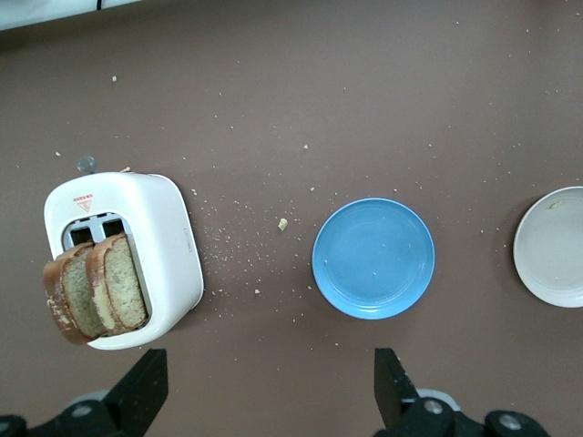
Relative to the fingertips, is the blue plate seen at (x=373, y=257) or the toaster nearer?
1) the blue plate
2) the toaster
2

